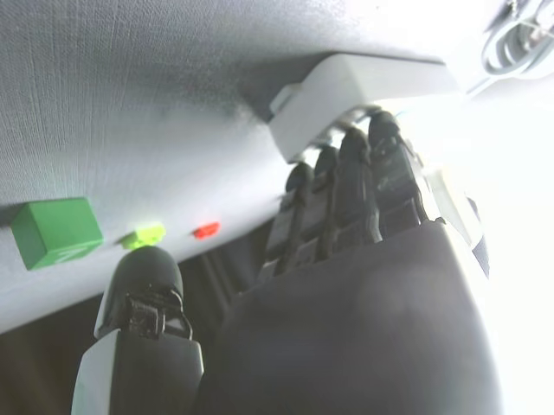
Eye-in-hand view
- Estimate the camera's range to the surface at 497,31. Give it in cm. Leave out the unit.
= 20.4
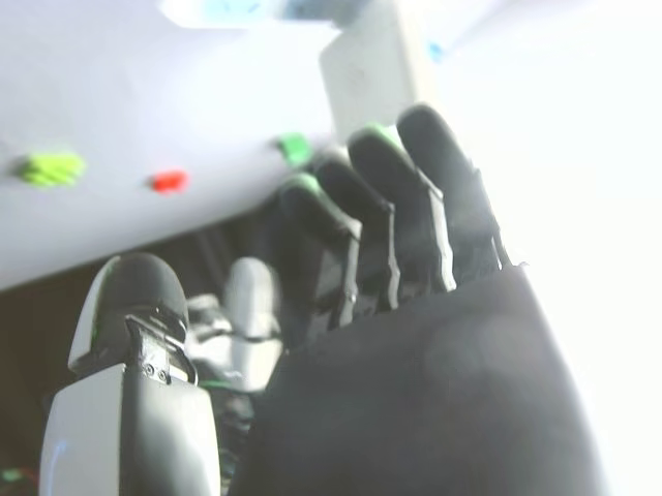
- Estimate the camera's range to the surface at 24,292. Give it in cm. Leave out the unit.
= 57.7
